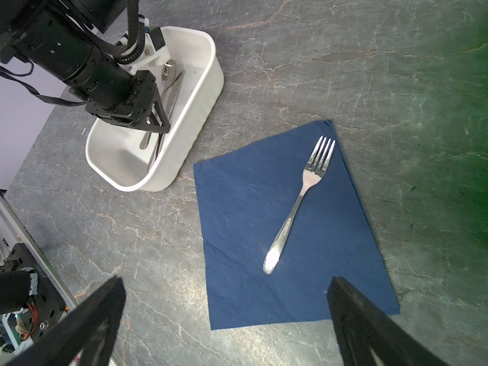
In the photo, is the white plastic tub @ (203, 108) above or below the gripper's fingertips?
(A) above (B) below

(A) above

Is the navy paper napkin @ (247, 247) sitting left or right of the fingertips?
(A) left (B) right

(B) right

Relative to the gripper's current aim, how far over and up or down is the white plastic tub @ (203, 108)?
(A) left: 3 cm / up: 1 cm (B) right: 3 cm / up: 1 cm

(A) left: 3 cm / up: 1 cm

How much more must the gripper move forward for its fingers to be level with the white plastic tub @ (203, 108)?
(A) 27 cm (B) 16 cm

(A) 27 cm

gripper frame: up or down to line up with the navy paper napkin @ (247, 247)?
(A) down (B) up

(A) down

